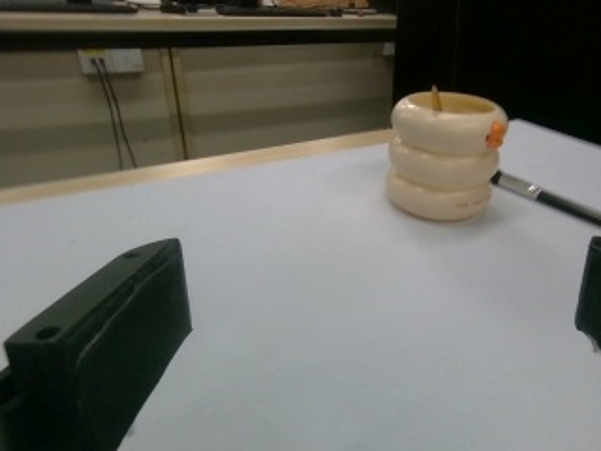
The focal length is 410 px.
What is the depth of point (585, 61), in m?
1.05
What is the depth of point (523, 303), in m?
0.28
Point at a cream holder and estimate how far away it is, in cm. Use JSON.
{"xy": [446, 145], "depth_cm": 33.6}
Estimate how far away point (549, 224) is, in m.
0.39
